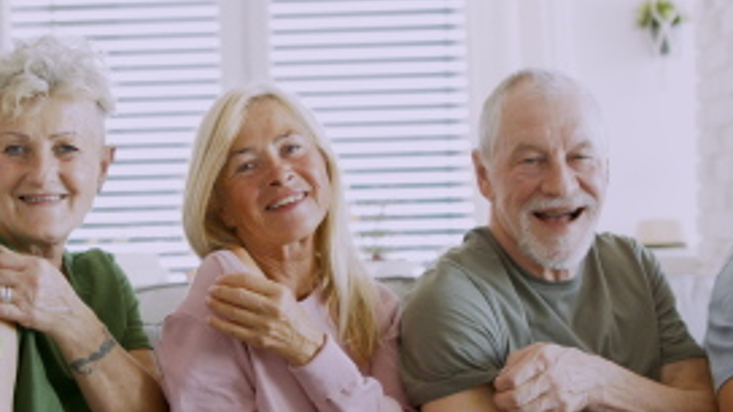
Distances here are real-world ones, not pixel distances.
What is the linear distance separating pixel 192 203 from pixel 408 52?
162 inches

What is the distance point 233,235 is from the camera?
6.59 feet

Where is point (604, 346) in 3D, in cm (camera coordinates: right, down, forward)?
(34, 20, 200)

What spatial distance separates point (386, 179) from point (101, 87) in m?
4.11

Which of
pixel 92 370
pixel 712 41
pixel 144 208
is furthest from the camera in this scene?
pixel 144 208

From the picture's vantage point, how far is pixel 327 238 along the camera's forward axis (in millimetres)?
1987

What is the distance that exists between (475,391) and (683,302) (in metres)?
0.63

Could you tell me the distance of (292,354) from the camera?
5.74 feet

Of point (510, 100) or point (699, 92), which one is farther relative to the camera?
point (699, 92)

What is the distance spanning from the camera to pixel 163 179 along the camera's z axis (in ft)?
19.5

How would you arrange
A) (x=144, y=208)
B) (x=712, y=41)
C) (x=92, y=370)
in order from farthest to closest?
(x=144, y=208) > (x=712, y=41) > (x=92, y=370)

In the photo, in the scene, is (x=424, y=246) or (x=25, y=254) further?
(x=424, y=246)

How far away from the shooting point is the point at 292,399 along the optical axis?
182 centimetres

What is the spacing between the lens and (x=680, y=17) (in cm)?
619

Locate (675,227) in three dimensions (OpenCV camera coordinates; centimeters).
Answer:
(111, 8, 502)

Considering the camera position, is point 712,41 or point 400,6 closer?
point 712,41

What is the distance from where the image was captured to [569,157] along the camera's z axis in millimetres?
1989

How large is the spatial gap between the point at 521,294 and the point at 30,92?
754 mm

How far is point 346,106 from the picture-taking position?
19.6ft

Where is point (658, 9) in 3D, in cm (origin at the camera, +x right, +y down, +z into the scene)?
(128, -86, 619)

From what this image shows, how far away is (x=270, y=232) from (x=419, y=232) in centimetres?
408

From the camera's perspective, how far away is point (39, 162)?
1.82 meters

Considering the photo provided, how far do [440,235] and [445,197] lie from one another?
17 centimetres
